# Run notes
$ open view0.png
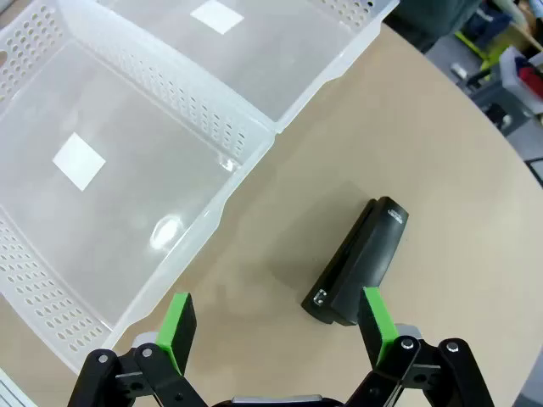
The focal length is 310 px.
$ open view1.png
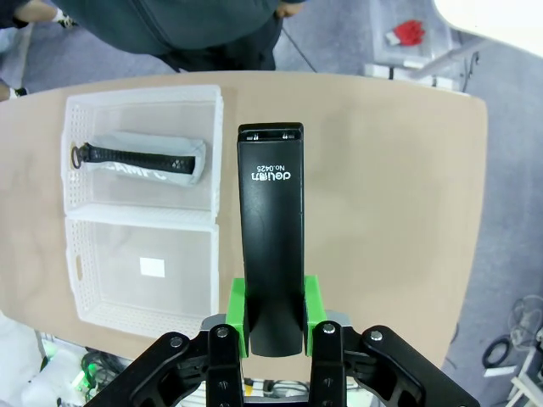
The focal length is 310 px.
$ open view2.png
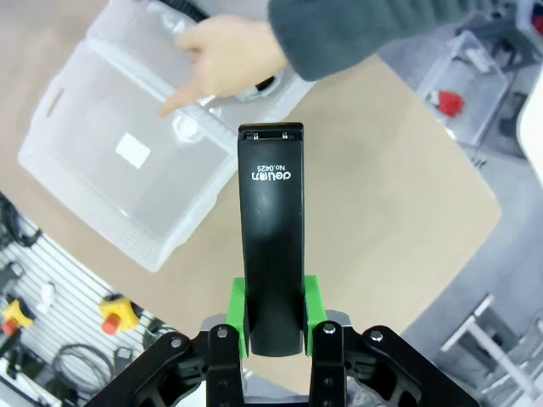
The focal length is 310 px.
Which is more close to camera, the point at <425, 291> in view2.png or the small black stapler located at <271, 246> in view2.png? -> The small black stapler located at <271, 246> in view2.png is closest.
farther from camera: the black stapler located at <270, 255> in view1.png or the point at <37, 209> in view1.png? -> The point at <37, 209> in view1.png is further.
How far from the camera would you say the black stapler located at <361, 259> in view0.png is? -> 0.227 m or so.
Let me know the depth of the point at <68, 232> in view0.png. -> The depth is 0.232 m.
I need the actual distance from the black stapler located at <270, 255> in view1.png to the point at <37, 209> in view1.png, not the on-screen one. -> About 0.675 m apart.
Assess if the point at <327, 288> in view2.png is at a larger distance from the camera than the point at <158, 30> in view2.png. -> yes
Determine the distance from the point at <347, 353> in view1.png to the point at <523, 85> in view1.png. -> That's roughly 1.954 m.
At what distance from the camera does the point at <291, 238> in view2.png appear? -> The depth is 0.123 m.
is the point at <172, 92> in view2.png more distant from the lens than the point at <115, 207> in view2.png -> no
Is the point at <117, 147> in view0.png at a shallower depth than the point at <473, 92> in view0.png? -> yes
